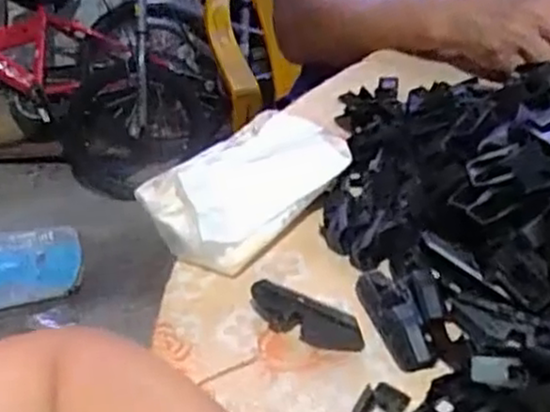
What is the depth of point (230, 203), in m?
0.486
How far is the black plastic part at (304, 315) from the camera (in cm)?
41.9
